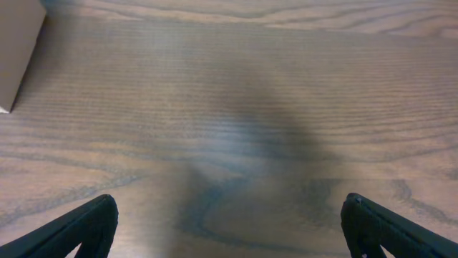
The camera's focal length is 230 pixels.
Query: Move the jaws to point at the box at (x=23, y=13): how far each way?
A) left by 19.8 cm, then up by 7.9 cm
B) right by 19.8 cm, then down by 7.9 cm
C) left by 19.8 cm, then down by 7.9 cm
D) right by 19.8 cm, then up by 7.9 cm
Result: A)
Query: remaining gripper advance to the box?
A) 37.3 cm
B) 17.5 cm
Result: B)
